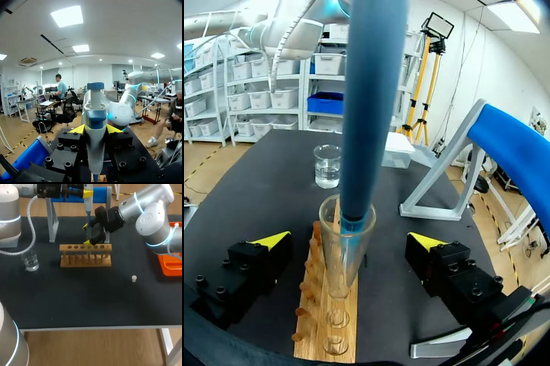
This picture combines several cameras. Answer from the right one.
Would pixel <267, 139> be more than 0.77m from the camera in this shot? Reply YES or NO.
NO.
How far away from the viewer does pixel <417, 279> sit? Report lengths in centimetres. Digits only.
22.9
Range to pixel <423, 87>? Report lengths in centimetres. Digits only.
182.3
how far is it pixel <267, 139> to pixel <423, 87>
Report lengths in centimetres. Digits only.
209.3
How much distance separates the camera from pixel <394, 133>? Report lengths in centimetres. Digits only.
53.1
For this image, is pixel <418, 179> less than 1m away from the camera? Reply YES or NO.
YES.
